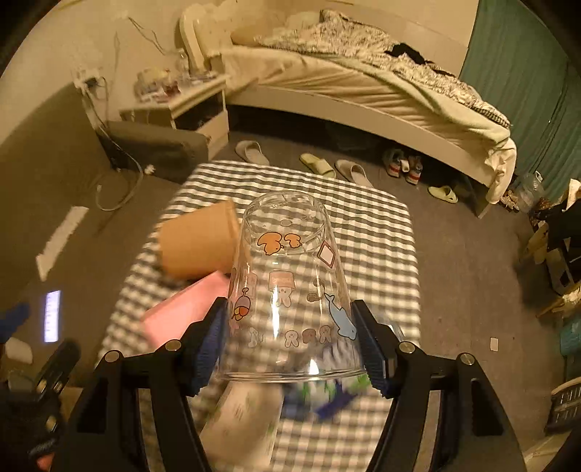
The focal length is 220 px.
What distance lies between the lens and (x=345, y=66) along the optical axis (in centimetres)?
84.6

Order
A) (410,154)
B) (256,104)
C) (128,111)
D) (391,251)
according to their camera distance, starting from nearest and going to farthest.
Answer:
(391,251) < (128,111) < (256,104) < (410,154)

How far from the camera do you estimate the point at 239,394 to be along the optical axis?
0.15 metres

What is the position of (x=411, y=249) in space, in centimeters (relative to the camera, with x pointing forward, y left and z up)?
(31.3, -19.0, -0.8)

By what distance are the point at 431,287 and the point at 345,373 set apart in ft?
3.23

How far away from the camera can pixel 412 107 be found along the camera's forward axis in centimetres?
86.0

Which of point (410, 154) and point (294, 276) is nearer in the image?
point (294, 276)

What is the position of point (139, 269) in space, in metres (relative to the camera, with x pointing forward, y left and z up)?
(0.256, 0.206, -0.035)

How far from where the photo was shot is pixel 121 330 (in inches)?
8.15

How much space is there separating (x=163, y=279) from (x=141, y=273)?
39mm

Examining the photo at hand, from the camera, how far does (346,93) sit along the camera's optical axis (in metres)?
0.94

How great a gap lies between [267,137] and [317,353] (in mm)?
1476

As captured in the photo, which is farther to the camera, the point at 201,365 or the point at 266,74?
the point at 266,74

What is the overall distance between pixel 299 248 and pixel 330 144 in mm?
1454

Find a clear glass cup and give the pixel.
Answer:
[287,290]

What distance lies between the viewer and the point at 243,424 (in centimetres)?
13.3

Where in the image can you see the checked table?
(377, 232)

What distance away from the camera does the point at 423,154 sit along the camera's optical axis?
1227 millimetres

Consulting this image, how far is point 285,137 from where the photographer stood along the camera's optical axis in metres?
1.37
